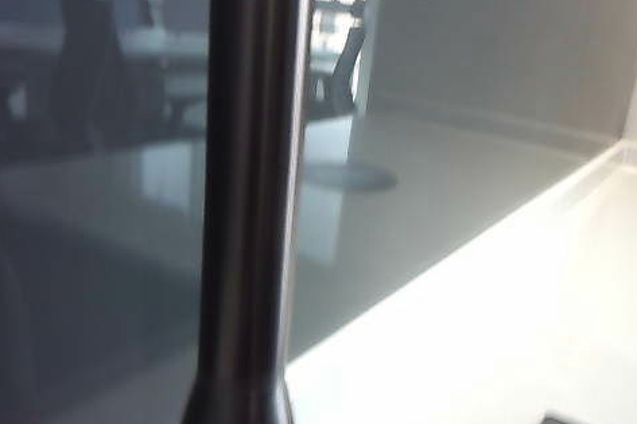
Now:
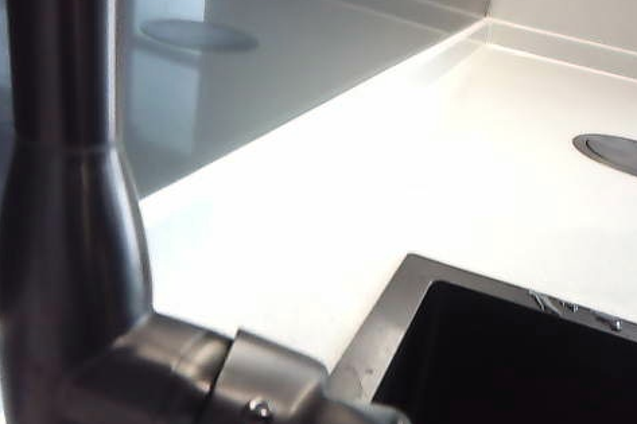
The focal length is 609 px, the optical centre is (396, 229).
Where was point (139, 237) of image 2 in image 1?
out of view
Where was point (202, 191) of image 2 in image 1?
[345, 351]
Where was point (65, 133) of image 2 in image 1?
[241, 371]
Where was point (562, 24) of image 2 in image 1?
out of view
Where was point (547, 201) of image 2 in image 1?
out of view
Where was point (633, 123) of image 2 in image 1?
out of view
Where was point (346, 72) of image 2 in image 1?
[481, 214]
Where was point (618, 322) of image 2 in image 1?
out of view
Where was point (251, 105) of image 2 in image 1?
[391, 260]
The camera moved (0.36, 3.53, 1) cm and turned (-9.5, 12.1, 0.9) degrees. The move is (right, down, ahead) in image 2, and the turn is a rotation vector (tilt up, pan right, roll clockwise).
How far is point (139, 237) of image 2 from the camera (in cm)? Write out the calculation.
Match in image 1: out of view, so can't triangulate
Depth by eye ≈ 17.0 cm
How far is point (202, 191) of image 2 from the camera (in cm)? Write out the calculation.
Match in image 1: (345, 351)
Lens distortion: small
With the camera's turn undone = (345, 351) rotated by (9.5, -12.1, -0.9) degrees = (214, 253)
Shift in y = 253 - 191 = 62 px
Pixels from centre = 253 - 229 = 24 px
Depth = (focal length * move down - pixels from centre * move ahead) / shift = (609 * 3.53 - 24 * 1) / 62 = (2149.77 - 24) / 62 = 2125.77 / 62 = 34.3 cm
